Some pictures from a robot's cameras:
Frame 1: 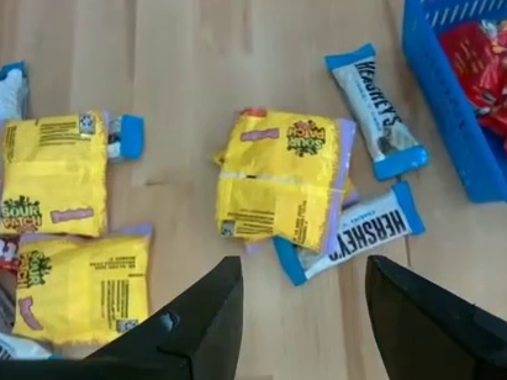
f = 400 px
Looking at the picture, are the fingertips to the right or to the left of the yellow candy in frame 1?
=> right
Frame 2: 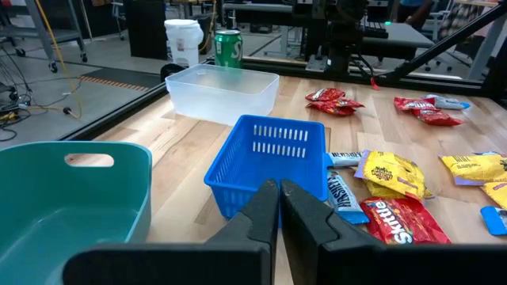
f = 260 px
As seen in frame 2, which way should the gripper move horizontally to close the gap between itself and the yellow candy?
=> right
